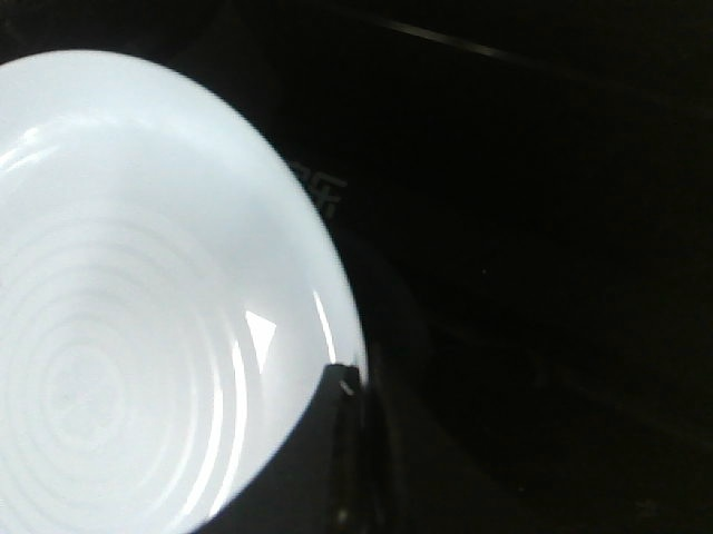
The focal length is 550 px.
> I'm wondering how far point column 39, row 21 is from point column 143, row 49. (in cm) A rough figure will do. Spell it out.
Six centimetres.
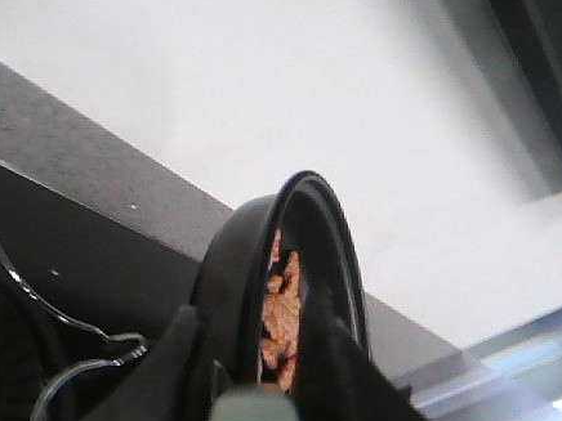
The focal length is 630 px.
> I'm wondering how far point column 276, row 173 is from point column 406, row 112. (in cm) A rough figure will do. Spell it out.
Fourteen centimetres.
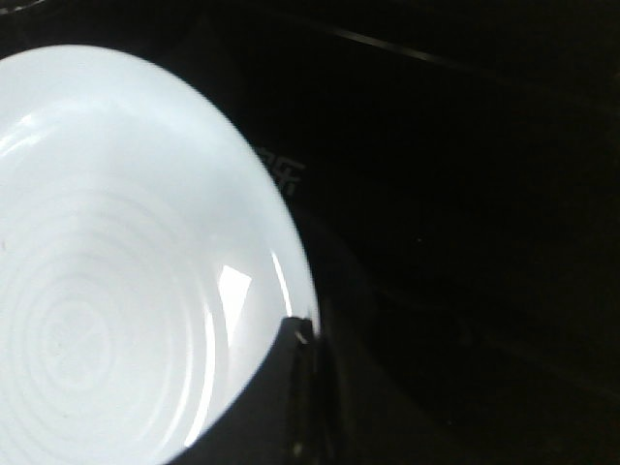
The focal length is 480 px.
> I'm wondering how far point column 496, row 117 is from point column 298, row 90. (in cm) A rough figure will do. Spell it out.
Eight centimetres.
